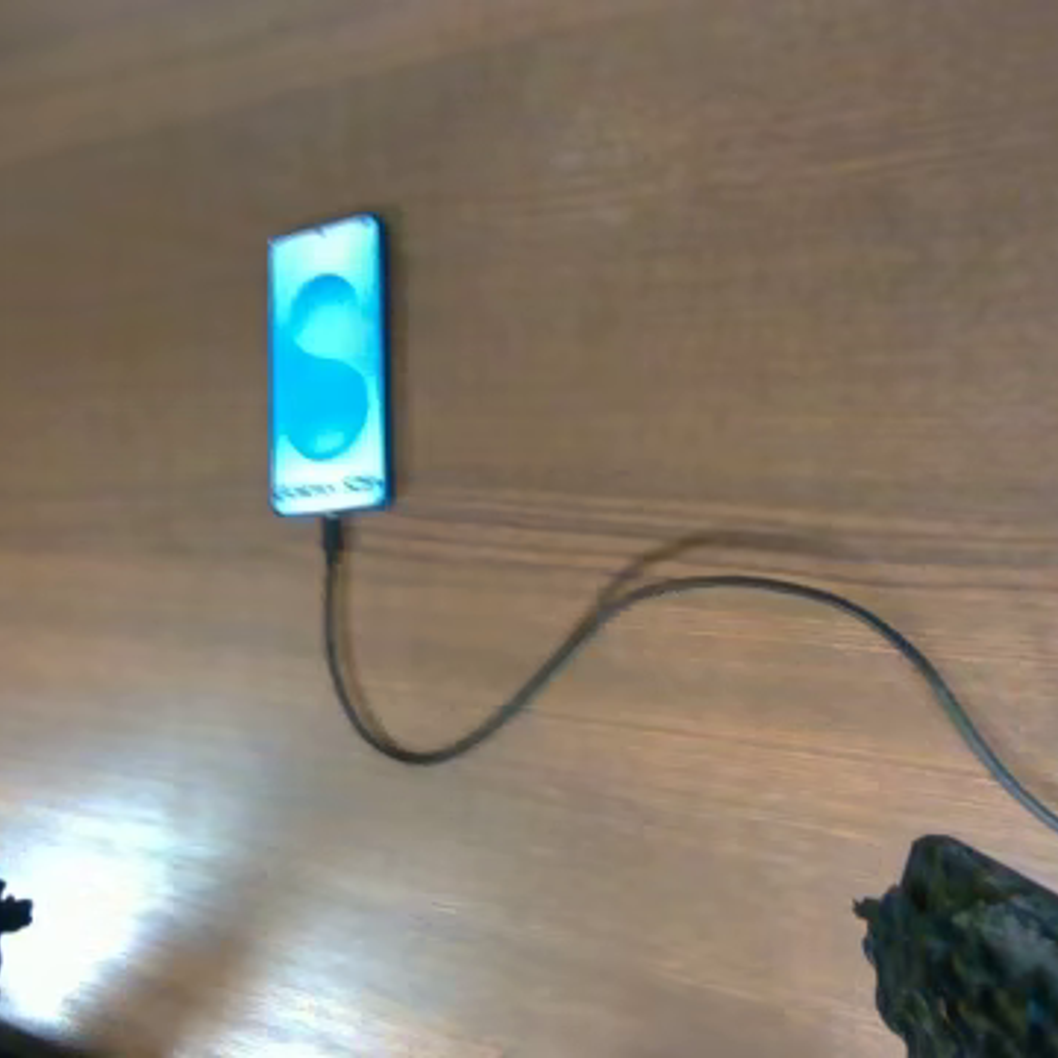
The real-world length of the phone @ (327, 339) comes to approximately 15.9cm.
